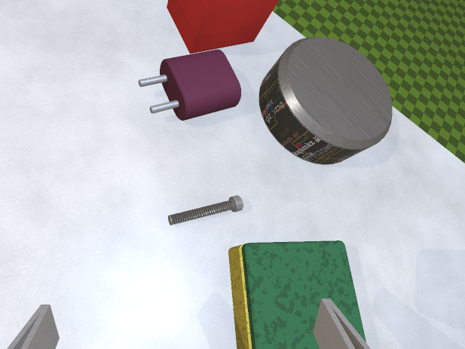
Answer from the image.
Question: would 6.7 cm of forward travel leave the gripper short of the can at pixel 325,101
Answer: yes

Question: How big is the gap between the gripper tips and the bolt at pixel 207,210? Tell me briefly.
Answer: Estimated at 8.4 cm.

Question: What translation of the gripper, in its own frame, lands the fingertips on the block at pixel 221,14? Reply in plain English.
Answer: 2.4 cm to the right, 8.6 cm up and 15.1 cm forward to reach the block at pixel 221,14.

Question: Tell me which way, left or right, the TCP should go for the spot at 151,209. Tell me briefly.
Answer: Left, judging by the image.

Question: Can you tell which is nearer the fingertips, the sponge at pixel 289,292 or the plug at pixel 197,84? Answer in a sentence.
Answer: The sponge is the nearer one.

